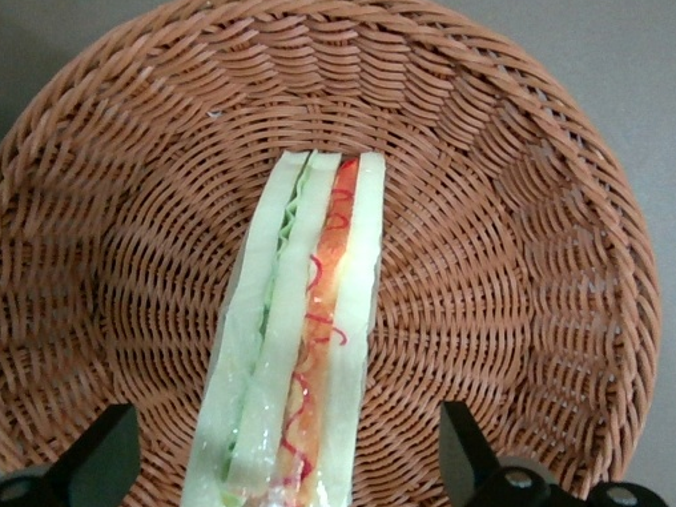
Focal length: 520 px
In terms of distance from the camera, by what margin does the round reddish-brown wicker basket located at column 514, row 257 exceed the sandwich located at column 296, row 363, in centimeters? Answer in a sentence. Measured from the camera, the round reddish-brown wicker basket located at column 514, row 257 sits behind the sandwich located at column 296, row 363 by 7.6 centimetres.
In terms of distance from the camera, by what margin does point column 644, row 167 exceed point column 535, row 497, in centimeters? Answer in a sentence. Measured from the camera, point column 644, row 167 sits behind point column 535, row 497 by 14.2 centimetres.
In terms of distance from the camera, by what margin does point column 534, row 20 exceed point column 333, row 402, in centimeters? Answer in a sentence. Measured from the camera, point column 534, row 20 sits behind point column 333, row 402 by 7.4 centimetres.
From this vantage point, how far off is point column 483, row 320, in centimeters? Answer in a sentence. Along the camera's viewing axis, point column 483, row 320 is 24.5 centimetres out.
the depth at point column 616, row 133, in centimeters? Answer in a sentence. Looking through the camera, point column 616, row 133 is about 24.1 centimetres away.
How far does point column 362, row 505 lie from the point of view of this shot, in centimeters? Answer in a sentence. Point column 362, row 505 appears at a camera distance of 27.0 centimetres.
